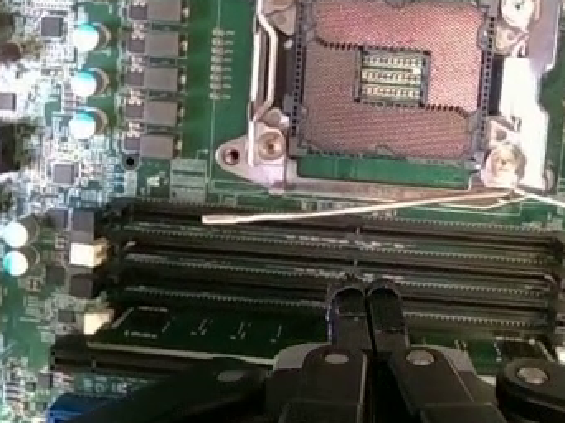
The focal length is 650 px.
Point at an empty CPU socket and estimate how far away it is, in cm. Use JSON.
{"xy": [394, 68], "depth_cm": 19.7}
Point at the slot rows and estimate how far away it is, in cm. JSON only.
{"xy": [336, 250], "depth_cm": 20.2}
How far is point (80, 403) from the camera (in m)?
0.209
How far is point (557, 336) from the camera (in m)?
0.192
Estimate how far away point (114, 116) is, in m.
0.204
